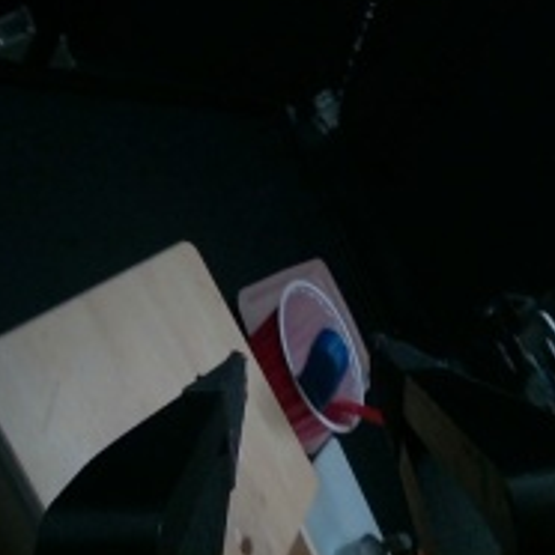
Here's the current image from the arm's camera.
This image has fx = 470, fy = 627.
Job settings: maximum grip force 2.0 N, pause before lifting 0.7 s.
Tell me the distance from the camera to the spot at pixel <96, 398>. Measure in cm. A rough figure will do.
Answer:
20 cm
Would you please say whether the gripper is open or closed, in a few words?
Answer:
The gripper is open.
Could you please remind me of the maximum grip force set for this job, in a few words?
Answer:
2.0 N maximum
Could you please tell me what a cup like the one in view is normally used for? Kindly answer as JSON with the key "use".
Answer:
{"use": "holding drinks"}
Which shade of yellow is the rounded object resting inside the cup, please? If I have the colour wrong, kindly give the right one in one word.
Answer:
Blue
